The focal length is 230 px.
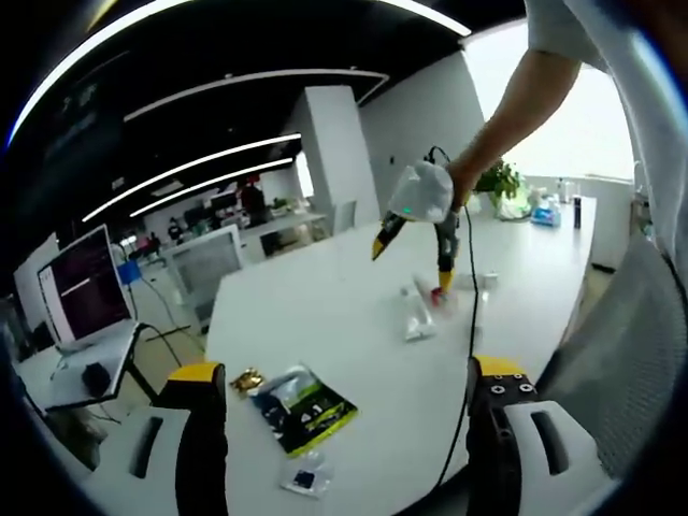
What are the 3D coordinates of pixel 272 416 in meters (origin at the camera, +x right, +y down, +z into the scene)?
(-0.110, 0.232, 0.260)

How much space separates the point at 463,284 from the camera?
477 mm

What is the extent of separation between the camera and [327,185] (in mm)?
2934

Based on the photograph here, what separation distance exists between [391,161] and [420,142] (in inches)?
28.89

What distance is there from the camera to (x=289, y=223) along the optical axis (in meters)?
2.819

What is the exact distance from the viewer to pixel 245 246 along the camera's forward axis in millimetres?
2278

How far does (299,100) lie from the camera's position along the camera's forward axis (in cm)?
276.3

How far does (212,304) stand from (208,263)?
25.5 centimetres

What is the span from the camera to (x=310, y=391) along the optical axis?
11.85 inches

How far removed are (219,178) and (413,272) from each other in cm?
598.0

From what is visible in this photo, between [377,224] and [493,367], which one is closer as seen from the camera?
[493,367]

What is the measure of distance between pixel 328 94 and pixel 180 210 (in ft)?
15.215

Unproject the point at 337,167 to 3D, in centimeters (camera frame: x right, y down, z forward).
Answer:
(-15.0, -122.1, 291.9)

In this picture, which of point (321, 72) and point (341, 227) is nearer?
point (341, 227)

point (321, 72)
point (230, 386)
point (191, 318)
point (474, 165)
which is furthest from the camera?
point (321, 72)

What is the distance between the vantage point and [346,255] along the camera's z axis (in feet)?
3.015

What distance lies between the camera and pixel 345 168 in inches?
117.37
